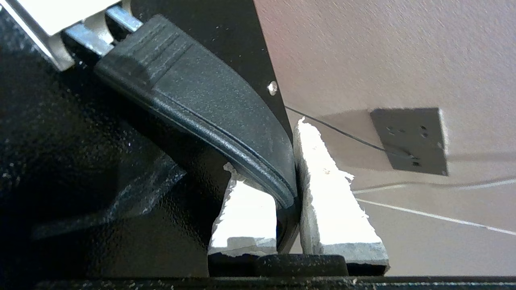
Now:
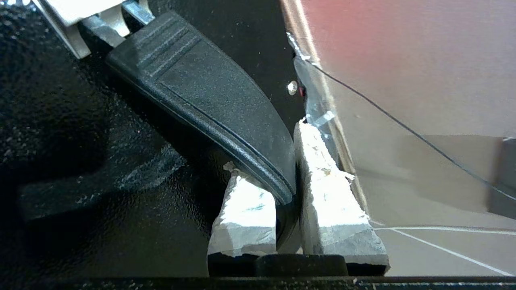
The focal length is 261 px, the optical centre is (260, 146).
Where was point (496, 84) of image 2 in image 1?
[341, 70]
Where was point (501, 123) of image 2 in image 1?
[362, 99]
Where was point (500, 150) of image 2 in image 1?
[372, 120]
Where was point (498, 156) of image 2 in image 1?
[375, 124]
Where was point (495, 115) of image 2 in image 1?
[354, 93]
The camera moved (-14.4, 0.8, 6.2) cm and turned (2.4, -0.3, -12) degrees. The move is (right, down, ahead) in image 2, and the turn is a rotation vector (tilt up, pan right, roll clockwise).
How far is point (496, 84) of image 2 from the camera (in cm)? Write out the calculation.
Match in image 1: (341, 70)
Lens distortion: small
Corrected for the turn = (341, 70) rotated by (-2.4, 0.3, 12) degrees = (354, 100)
Parallax in x = 354 - 496 = -142 px
Pixels from centre = 354 - 260 = 94 px
Depth = (focal length * move right - pixels from centre * move ahead) / parallax = (261 * (-14.4) - 94 * 6.2) / (-142) = (-3758.4 - 582.8) / (-142) = -4341.2 / (-142) = 30.6 cm
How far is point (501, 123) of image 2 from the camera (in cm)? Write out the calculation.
Match in image 1: (362, 99)
Lens distortion: small
Corrected for the turn = (362, 99) rotated by (-2.4, 0.3, 12) degrees = (369, 132)
Parallax in x = 369 - 501 = -132 px
Pixels from centre = 369 - 260 = 109 px
Depth = (focal length * move right - pixels from centre * move ahead) / parallax = (261 * (-14.4) - 109 * 6.2) / (-132) = (-3758.4 - 675.8) / (-132) = -4434.2 / (-132) = 33.6 cm
